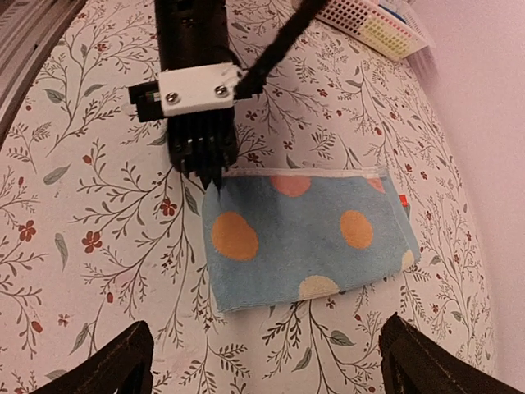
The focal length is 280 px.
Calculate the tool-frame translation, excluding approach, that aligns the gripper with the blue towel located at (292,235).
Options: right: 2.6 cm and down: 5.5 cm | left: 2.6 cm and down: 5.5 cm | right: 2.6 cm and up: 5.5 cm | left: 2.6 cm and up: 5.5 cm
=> right: 2.6 cm and down: 5.5 cm
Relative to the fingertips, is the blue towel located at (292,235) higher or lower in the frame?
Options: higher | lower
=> higher
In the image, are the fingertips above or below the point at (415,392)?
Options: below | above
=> above
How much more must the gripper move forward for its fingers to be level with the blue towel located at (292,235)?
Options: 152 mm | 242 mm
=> 152 mm
